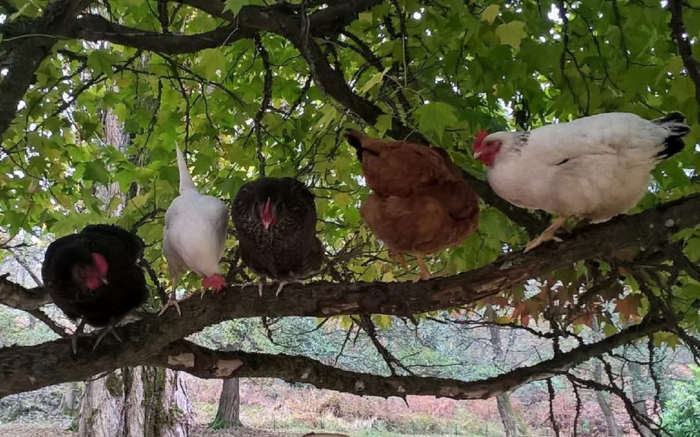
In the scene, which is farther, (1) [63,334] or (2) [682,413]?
(2) [682,413]

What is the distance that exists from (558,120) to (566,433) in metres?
3.67

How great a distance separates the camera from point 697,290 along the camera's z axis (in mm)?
1677

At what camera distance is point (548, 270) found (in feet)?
3.70

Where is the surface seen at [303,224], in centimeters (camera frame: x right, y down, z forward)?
(-10, 1, 130)

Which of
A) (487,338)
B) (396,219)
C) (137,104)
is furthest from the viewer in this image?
(487,338)

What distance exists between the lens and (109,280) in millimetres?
1182

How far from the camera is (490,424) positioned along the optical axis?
449 centimetres

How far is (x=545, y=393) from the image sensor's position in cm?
432

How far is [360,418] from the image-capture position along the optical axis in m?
4.59

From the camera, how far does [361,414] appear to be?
4.59 meters

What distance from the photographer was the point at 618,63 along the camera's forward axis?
1515 millimetres

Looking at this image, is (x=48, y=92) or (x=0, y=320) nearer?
(x=48, y=92)

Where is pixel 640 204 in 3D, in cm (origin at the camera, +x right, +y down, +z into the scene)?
(79, -4, 161)

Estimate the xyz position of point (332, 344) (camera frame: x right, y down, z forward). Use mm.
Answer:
(-141, 998, 4660)

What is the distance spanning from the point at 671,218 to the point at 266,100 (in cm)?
106

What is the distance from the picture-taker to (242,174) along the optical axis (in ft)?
6.81

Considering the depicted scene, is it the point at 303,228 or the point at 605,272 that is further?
the point at 605,272

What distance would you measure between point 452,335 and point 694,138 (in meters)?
3.14

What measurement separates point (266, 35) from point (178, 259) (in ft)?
2.98

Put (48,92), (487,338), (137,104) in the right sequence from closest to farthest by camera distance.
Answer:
1. (48,92)
2. (137,104)
3. (487,338)

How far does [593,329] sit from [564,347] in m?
1.79

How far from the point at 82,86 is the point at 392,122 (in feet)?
3.21
